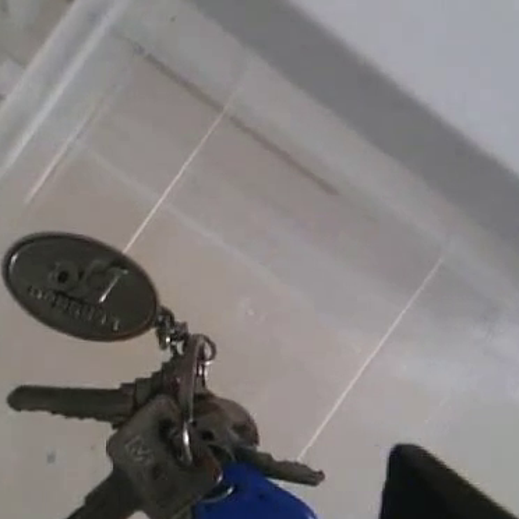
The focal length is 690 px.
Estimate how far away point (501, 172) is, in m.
0.101
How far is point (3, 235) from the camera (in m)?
0.307
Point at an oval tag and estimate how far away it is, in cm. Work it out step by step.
Pixel: (71, 282)
Edge pixels: (6, 257), (155, 317)
Size in pixels = √((155 − 6)² + (317 − 257)²) = 161 px
Physical size ≈ 3.8 cm
Distance = focal length × physical size / size in pixels = 690 × 3.8 / 161 = 16.3 cm
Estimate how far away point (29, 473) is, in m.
0.307
